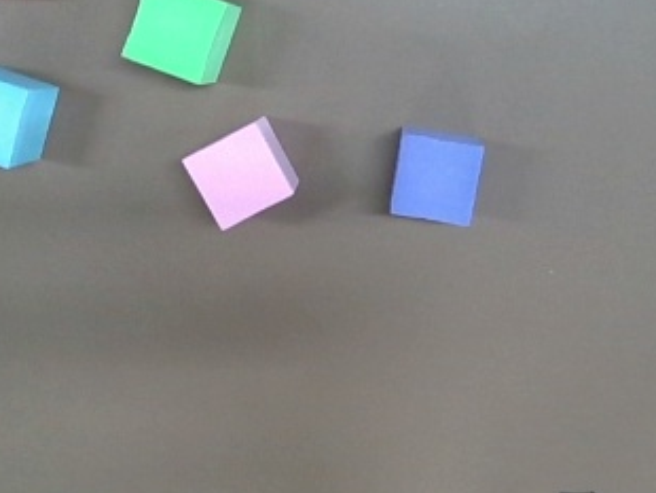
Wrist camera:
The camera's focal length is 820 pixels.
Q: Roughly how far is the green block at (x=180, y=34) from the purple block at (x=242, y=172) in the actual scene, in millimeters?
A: 106 millimeters.
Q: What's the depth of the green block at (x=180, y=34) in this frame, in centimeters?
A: 57.7 centimeters.
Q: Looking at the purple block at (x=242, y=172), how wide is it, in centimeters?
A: 6.8 centimeters.
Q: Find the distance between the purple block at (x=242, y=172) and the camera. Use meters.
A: 0.593 meters.
